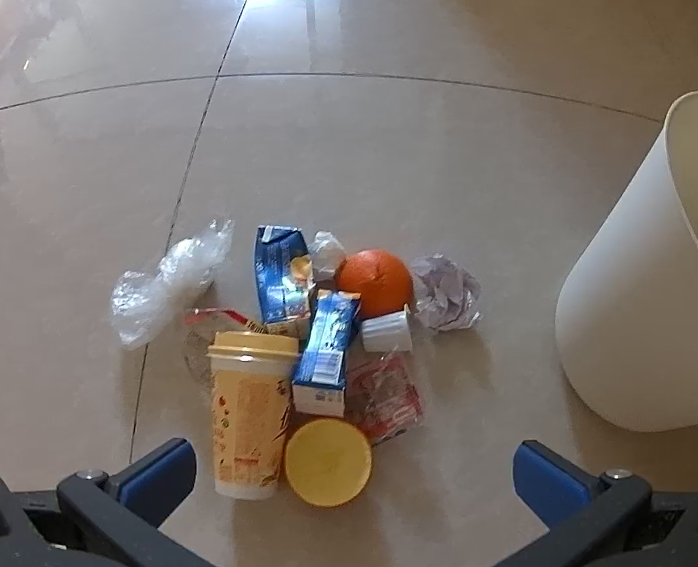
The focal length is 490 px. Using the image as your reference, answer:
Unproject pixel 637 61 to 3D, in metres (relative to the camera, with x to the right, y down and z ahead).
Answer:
(0.486, -0.394, 0.667)

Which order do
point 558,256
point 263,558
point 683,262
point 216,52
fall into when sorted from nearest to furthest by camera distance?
point 683,262, point 263,558, point 558,256, point 216,52

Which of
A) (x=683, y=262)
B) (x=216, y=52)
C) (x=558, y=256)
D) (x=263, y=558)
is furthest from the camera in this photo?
(x=216, y=52)

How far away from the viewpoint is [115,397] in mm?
450

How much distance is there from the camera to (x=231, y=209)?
53.7cm

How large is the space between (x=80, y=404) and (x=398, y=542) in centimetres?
35.2

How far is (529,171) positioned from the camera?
56.0 centimetres

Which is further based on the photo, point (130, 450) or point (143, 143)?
point (143, 143)

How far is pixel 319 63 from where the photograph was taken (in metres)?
0.636

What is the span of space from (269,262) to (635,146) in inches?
20.66

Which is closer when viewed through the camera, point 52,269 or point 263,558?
point 263,558

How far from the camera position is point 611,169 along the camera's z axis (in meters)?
0.566

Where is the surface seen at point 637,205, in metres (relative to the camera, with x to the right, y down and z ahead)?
(0.194, -0.057, 0.286)

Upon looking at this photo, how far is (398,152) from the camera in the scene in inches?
22.31

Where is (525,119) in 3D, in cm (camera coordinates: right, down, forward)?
(23.2, -22.3, 59.5)

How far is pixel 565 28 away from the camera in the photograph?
2.268 feet

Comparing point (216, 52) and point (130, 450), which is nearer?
point (130, 450)

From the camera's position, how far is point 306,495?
377mm

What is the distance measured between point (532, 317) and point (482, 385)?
0.093m

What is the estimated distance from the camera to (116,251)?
0.519m

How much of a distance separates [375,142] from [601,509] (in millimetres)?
541

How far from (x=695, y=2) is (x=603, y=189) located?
790 millimetres

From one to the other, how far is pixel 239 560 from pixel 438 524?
0.613ft
